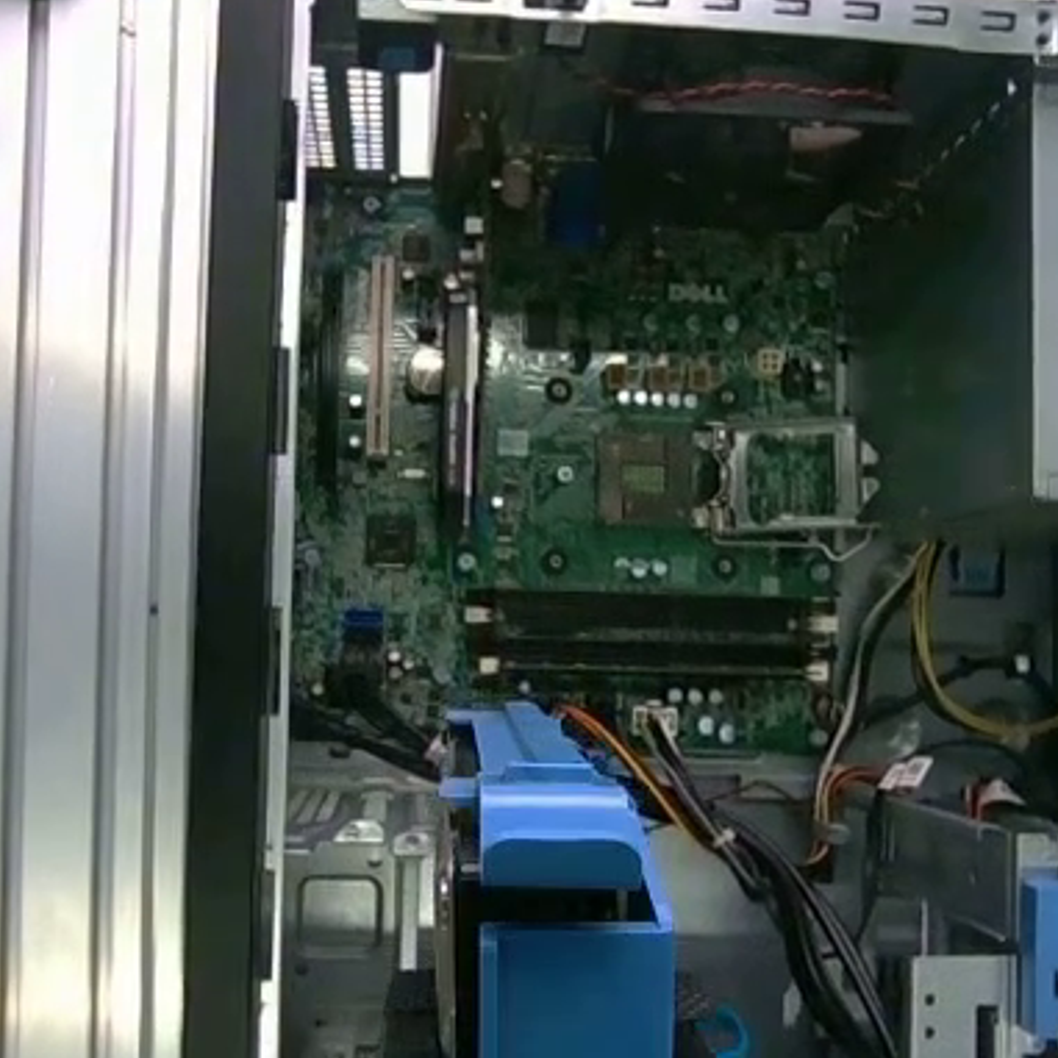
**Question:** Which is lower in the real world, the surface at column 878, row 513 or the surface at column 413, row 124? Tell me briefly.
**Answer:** The surface at column 878, row 513 is lower.

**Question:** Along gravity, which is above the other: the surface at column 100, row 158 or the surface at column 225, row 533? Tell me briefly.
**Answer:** The surface at column 225, row 533 is higher.

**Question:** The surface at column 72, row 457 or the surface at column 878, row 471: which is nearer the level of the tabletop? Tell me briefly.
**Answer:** It's the surface at column 72, row 457.

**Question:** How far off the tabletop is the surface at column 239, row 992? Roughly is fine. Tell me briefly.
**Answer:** It's 17 cm up.

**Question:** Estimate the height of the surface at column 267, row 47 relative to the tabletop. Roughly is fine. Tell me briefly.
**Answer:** Its height is 17 cm.

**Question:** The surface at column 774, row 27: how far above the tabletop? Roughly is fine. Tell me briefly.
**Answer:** It's 17 cm up.

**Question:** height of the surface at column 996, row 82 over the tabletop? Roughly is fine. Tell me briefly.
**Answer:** It's 15 cm up.

